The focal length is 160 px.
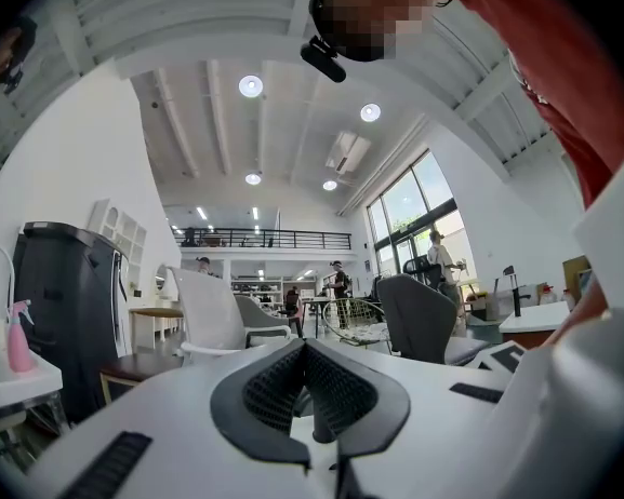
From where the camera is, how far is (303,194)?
6.269m

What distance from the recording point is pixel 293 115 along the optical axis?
3.895m

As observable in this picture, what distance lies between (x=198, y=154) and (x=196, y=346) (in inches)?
257.64

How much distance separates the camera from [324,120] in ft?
13.207

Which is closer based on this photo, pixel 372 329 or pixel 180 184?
pixel 372 329

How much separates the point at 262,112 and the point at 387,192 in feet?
14.691

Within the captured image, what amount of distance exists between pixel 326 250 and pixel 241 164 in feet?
14.629

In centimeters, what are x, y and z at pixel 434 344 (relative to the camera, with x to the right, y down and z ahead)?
(47.4, 35.2, 49.3)

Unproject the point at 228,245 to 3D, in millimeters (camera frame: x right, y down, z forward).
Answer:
(-2924, -158, 5357)

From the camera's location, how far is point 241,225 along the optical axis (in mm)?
6161

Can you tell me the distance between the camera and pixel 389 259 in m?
5.152

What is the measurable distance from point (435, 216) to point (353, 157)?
2.816 metres

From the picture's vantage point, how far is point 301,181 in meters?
6.195

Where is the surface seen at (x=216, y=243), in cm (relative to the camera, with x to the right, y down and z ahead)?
(-334.9, -24.2, 525.5)

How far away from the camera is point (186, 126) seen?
3562mm

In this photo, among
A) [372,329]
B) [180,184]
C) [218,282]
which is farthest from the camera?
[180,184]

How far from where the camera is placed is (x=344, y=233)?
6440 mm

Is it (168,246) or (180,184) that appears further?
(180,184)

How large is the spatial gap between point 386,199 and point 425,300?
5473mm

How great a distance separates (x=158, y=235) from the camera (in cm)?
235.0

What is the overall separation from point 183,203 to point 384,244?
7.275 meters

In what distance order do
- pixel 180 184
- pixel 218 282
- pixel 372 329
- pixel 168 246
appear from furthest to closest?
pixel 180 184, pixel 168 246, pixel 372 329, pixel 218 282

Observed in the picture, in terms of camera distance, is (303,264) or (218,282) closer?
(218,282)
